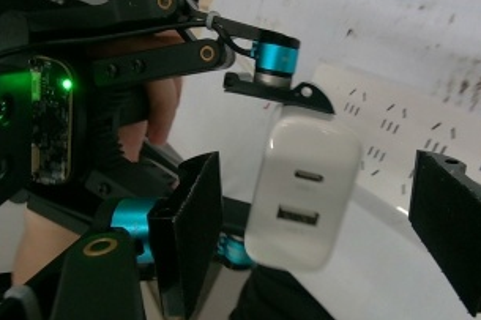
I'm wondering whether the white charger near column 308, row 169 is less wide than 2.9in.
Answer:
yep
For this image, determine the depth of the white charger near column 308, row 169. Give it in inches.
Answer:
approximately 4.9in
